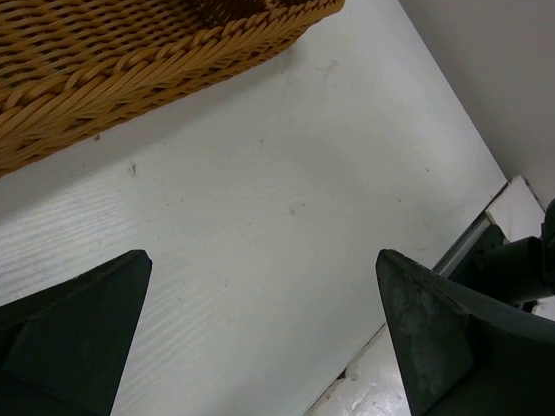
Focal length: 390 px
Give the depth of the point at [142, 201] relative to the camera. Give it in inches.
It's 8.9 in away.
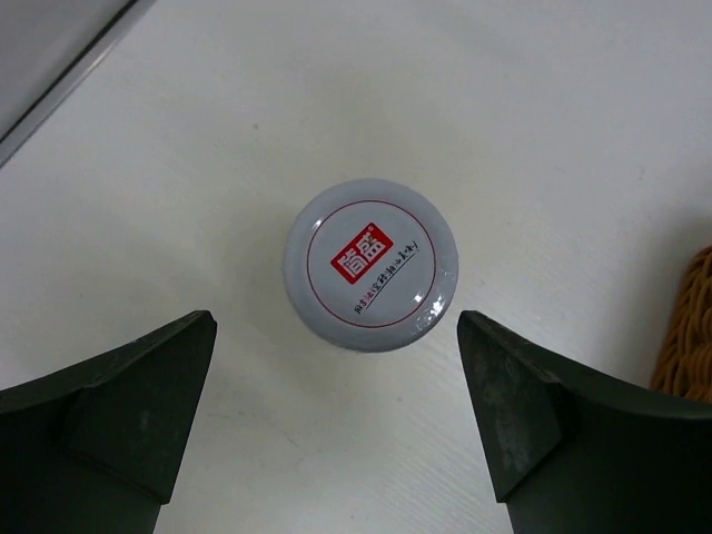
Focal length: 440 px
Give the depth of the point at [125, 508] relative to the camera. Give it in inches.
It's 3.7 in away.
